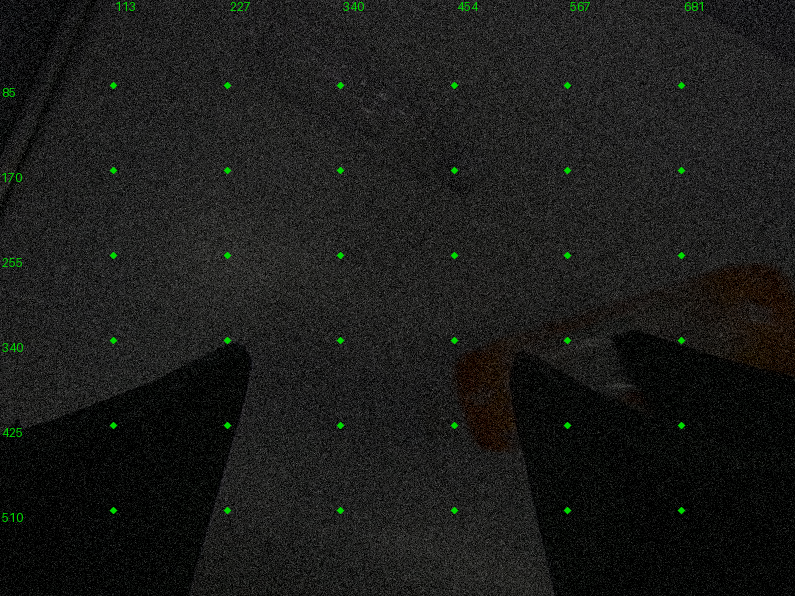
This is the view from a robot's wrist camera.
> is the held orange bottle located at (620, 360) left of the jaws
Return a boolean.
false
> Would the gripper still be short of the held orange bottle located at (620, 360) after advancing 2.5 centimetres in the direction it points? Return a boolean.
true
